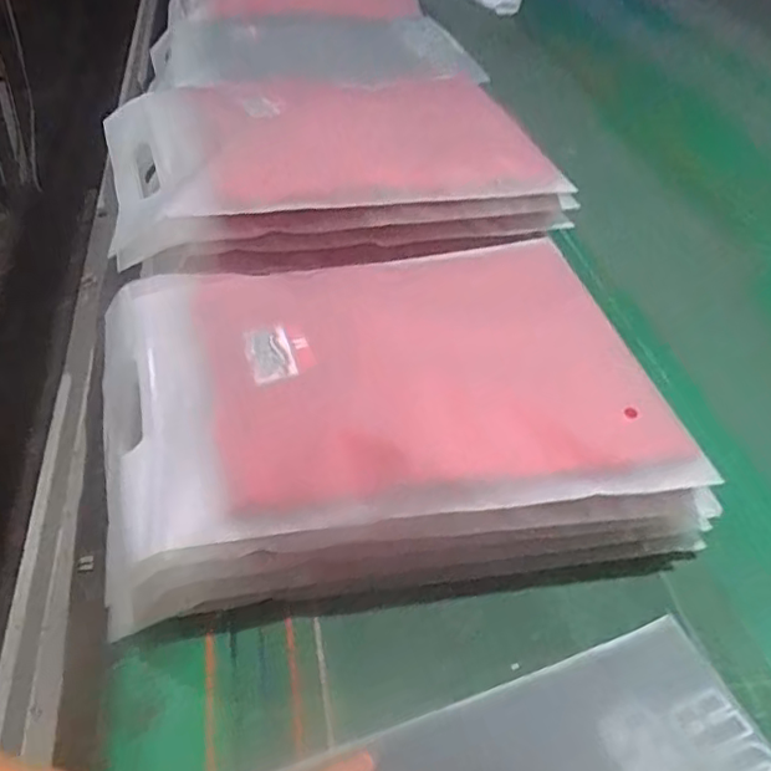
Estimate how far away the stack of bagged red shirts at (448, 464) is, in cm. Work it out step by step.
Edges: (105, 565), (717, 472)
Physical span ≈ 42.3 cm
Apparent span = √((717 − 105)² + (565 − 472)²) = 619 px
Focal length ≈ 720 px
Distance from the camera = focal length × physical span / apparent span = 720 × 42.3 / 619 = 49.2 cm
